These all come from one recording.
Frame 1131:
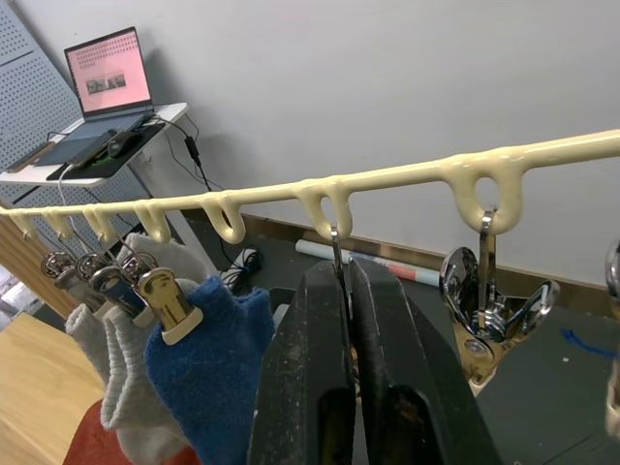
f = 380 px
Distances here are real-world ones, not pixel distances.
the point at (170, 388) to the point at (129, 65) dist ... 1.125 m.
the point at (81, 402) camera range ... 0.372 m.
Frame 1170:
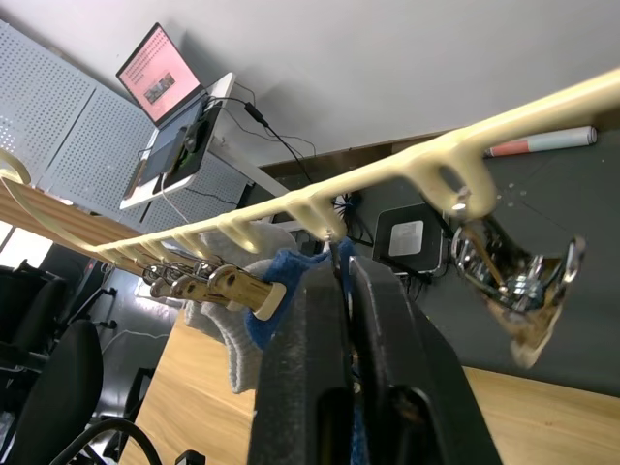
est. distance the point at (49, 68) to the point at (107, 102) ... 0.205 m.
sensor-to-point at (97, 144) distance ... 1.459 m.
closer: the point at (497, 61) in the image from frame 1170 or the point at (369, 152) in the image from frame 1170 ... The point at (497, 61) in the image from frame 1170.
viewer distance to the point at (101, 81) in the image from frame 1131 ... 1.102 m.
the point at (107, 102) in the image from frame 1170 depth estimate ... 1.463 m.
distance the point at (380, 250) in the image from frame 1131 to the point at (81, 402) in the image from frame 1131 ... 0.920 m.
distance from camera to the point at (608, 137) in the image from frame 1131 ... 0.067 m.
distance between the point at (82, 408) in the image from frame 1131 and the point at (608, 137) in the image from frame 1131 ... 0.449 m.
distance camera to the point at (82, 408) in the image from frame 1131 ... 0.367 m.
